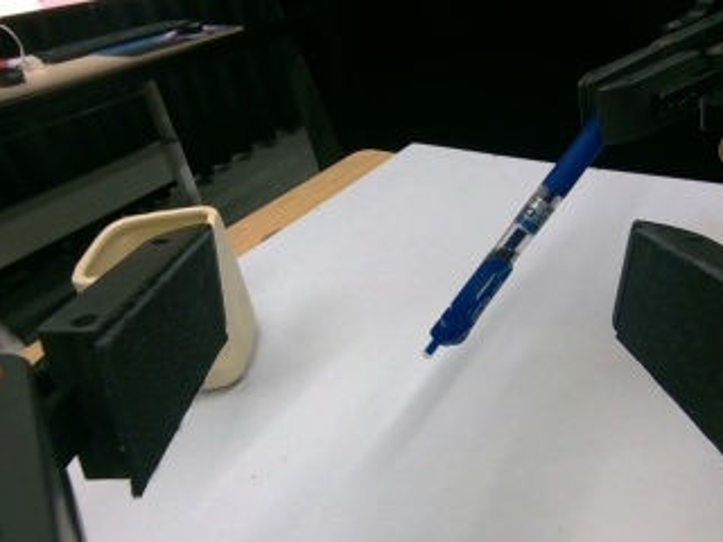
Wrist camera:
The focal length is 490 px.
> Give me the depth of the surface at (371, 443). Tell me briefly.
Maybe 294 millimetres.
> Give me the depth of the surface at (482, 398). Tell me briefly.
Maybe 307 millimetres.
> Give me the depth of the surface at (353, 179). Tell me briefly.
Maybe 662 millimetres.
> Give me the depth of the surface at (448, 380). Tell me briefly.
Maybe 324 millimetres.
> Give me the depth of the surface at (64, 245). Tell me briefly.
Maybe 1992 millimetres.
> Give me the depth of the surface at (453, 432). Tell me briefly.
Maybe 290 millimetres.
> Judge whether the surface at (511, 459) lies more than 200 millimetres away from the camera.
yep
